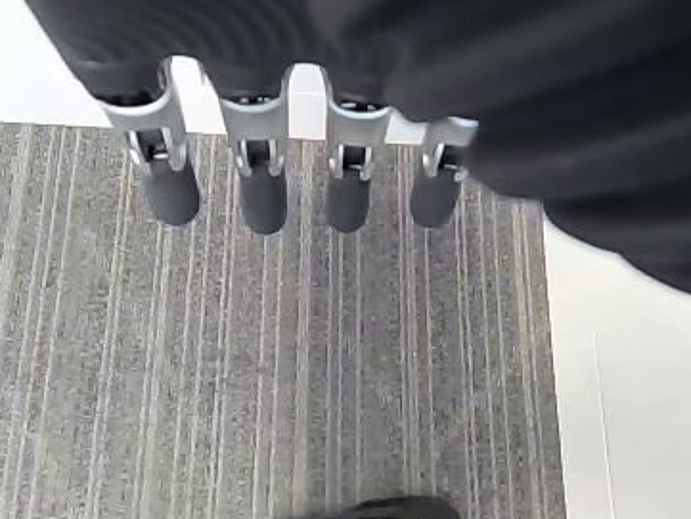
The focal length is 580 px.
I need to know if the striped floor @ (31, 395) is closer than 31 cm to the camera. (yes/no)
no
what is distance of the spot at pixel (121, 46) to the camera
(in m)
0.089 m
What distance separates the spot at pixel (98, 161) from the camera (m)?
0.621 m
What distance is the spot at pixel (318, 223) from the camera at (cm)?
61.2 cm
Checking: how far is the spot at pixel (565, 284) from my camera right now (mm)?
576 mm
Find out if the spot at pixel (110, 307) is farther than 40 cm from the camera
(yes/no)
yes
